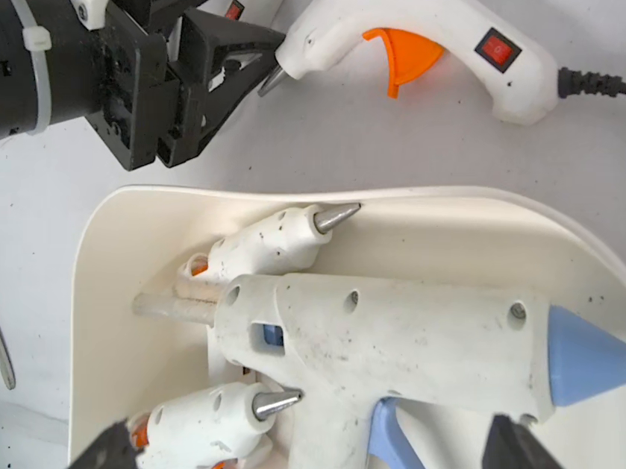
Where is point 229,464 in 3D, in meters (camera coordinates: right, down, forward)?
(-0.041, 0.103, 0.263)

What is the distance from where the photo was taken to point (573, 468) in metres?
0.201

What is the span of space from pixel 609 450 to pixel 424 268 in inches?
3.57

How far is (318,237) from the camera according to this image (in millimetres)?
233

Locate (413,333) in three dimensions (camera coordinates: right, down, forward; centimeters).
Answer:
(3.5, 3.1, 18.1)

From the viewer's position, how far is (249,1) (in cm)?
26.4

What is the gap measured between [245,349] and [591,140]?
16.3 centimetres

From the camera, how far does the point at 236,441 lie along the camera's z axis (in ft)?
0.776

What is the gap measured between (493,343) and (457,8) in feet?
0.404

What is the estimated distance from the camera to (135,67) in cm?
18.3

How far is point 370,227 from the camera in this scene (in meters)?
0.245

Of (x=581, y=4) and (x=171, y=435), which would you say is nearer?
(x=581, y=4)

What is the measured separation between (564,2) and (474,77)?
0.044m

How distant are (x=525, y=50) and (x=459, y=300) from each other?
93mm

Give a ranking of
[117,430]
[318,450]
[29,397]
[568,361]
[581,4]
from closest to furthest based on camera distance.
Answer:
[117,430] < [568,361] < [581,4] < [318,450] < [29,397]

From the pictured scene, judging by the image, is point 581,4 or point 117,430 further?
point 581,4

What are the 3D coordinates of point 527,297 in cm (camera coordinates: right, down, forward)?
(6.8, 1.8, 16.1)

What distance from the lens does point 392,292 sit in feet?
0.627

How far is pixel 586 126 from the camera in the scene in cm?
18.9

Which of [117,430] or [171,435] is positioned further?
[171,435]

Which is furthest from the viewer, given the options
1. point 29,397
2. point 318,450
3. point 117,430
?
point 29,397

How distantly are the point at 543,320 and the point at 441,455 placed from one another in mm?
101

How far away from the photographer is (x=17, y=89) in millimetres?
179
